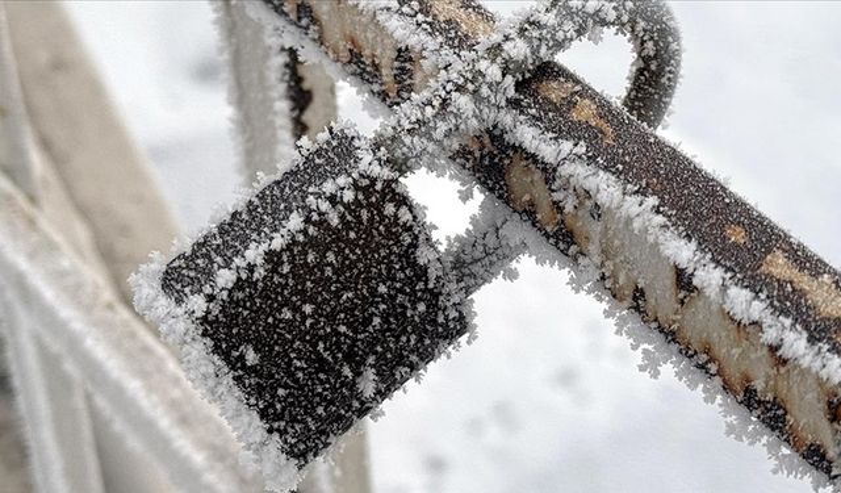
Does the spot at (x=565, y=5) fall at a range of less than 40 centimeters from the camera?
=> Yes.
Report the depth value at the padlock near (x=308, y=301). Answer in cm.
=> Approx. 30.6 centimeters.
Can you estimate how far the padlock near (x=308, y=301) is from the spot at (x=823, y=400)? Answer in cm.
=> Approx. 11.3 centimeters.
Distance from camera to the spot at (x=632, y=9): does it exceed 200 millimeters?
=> Yes.
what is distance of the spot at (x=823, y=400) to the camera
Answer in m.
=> Approx. 0.284 meters.
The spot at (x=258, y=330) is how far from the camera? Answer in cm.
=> Approx. 30.3 centimeters.
